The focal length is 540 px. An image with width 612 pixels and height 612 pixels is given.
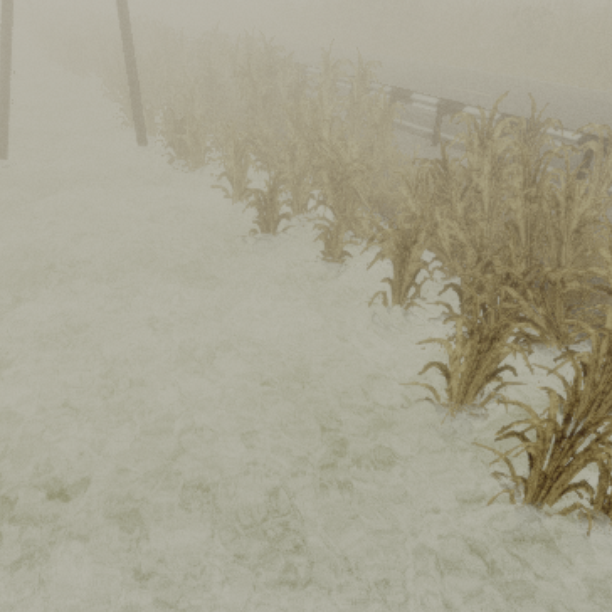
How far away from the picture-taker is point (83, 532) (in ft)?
15.2

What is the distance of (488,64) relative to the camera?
25.3 meters

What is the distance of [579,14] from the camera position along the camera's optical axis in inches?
1155

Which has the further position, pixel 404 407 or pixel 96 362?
pixel 96 362

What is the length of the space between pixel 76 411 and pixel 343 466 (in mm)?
3299

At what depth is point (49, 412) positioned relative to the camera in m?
6.14

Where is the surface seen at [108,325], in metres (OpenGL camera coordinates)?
(-3.06, -0.30, -8.01)

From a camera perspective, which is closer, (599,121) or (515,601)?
(515,601)

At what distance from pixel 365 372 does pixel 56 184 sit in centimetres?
1066

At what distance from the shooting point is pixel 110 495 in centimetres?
507

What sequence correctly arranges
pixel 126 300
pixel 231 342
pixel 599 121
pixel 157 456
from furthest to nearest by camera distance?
pixel 599 121, pixel 126 300, pixel 231 342, pixel 157 456

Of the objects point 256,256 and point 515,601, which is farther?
point 256,256

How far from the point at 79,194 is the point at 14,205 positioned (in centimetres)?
159

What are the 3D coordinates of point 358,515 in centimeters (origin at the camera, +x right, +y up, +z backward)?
(51, -204, -512)

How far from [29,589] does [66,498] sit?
3.42 ft

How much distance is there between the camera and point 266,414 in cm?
637

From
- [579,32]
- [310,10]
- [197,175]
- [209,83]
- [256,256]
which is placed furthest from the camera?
[310,10]

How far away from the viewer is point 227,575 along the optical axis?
4.39m

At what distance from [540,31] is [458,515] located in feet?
85.0

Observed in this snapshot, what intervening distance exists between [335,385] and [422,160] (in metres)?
3.79

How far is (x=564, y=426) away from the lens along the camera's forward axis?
4401mm

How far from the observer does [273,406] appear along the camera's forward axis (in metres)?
6.51

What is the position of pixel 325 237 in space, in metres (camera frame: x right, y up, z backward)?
(0.24, 1.00, -8.88)
